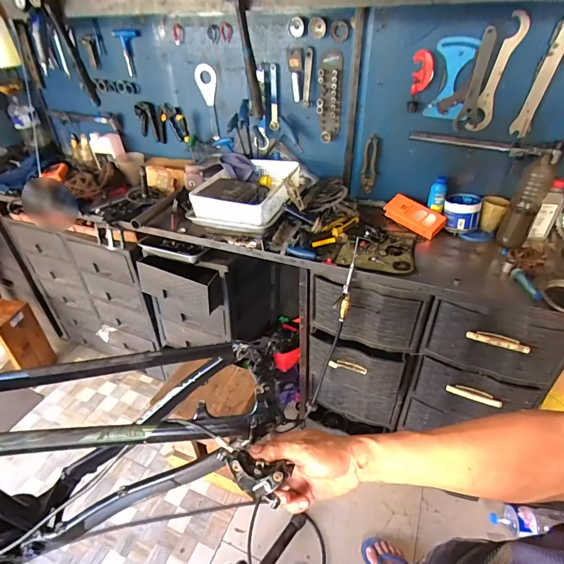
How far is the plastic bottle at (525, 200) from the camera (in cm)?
99.7
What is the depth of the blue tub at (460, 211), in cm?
112.1
